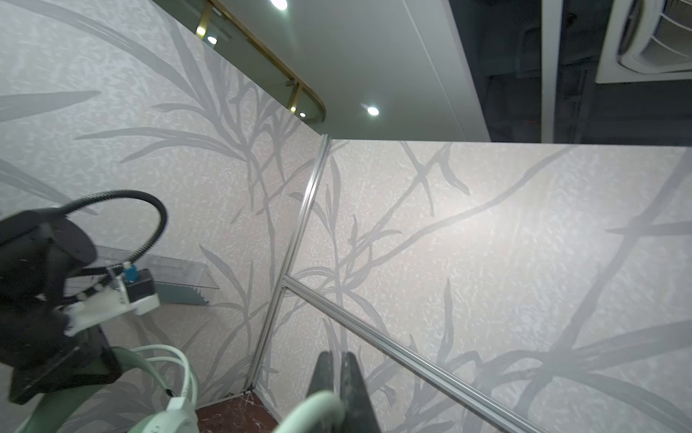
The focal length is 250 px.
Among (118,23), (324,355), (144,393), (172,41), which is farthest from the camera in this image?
(144,393)

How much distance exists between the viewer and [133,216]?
1.938 ft

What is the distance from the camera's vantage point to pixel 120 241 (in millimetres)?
580

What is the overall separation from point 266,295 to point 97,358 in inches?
25.65

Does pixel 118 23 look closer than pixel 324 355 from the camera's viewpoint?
No

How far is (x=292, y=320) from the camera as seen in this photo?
917 mm

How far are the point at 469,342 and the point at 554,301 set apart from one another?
190mm

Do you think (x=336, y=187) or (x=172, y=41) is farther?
(x=336, y=187)

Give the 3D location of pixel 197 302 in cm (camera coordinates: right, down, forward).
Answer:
(-39.1, 21.2, 63.8)

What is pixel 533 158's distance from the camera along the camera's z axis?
611 millimetres

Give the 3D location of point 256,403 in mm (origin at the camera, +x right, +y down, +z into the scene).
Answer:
(-308, 600, 842)

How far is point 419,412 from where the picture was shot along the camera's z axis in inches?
24.55

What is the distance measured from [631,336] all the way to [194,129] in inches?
40.28

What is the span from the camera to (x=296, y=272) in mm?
961

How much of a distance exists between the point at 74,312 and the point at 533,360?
76.6 cm

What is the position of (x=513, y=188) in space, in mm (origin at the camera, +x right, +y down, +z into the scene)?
(398, -62, 622)

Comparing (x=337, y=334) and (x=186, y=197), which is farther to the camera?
(x=337, y=334)

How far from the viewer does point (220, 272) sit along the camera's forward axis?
790 millimetres

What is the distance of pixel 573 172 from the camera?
0.566m

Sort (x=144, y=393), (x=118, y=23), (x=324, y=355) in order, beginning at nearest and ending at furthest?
(x=324, y=355) → (x=118, y=23) → (x=144, y=393)

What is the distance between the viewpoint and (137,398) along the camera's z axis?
2.184ft

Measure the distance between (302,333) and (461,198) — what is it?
2.161 feet

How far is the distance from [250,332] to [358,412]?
99.7 cm
